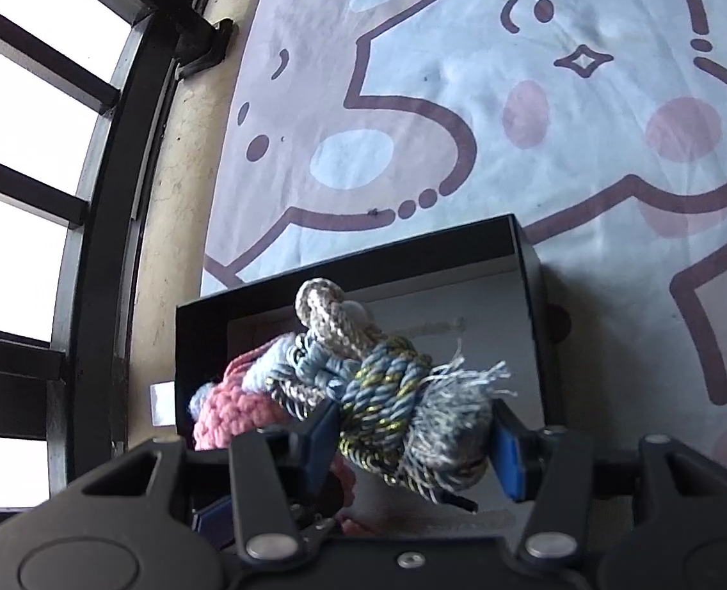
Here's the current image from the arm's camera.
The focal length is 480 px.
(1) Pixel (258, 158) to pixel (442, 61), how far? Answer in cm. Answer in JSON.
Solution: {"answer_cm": 15.6}
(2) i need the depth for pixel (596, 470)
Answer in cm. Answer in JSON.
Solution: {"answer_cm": 8.0}
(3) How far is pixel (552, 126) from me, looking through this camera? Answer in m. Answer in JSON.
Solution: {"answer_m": 0.243}
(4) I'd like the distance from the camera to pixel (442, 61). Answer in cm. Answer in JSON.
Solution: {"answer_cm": 29.0}
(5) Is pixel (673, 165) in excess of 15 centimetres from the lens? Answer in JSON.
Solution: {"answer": true}
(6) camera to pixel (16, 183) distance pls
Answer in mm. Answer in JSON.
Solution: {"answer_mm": 308}
